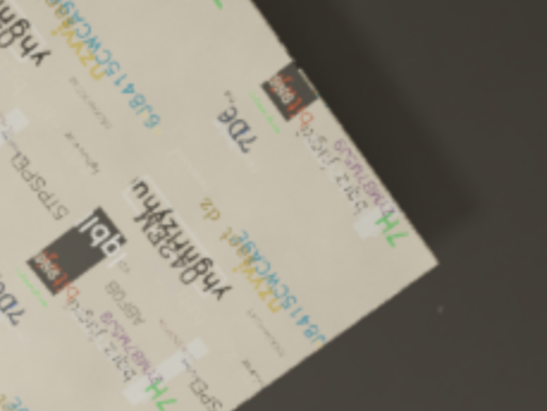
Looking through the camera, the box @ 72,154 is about 36.8 cm away.
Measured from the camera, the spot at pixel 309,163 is 37.5 cm away.
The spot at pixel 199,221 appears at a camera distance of 37.5 cm.
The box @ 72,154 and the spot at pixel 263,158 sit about 6.8 cm from each other.
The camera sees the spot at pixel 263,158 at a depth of 37.3 cm.
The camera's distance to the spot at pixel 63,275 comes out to 37.4 cm.
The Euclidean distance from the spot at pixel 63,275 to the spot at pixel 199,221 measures 5.3 cm.
